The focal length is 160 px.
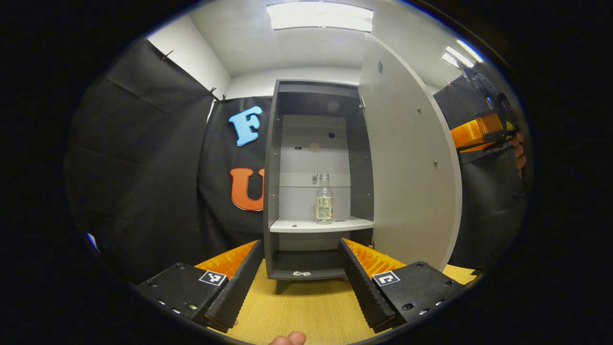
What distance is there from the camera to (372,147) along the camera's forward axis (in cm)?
46.8

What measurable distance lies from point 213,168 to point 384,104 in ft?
3.23

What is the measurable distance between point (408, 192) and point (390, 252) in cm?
18.4

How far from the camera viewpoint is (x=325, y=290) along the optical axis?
0.41 metres

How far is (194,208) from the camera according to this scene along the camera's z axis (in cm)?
75.1

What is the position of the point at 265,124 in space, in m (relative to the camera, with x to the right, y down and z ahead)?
(-0.284, -0.396, 0.990)

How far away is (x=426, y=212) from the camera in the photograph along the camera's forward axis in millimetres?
218

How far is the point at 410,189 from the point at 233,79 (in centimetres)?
232.5

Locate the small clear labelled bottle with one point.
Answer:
[324, 199]

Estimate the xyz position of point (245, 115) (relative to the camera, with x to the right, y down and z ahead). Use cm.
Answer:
(-44.3, -49.3, 98.6)

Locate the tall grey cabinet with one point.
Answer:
[273,191]

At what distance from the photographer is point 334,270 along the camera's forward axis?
16.03 inches

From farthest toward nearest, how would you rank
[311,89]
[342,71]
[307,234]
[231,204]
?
[342,71] → [231,204] → [307,234] → [311,89]

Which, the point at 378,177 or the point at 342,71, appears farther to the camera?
the point at 342,71

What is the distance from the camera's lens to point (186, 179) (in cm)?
71.1

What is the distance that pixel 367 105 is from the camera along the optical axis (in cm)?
47.4

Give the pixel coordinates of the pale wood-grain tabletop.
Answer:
[306,311]

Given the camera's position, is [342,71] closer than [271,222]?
No

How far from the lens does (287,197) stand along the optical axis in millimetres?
687

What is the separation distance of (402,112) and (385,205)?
0.28 m
